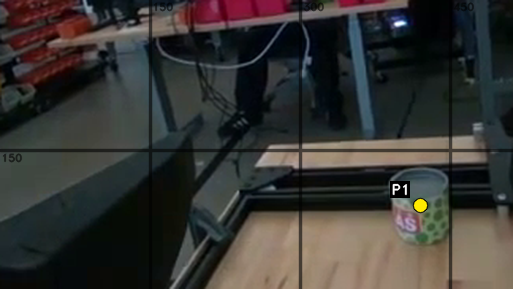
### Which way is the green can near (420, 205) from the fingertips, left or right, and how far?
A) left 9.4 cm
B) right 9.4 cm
B

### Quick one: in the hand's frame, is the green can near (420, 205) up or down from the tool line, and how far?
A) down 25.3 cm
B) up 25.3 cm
A

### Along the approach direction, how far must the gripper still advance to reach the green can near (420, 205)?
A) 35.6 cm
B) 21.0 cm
A

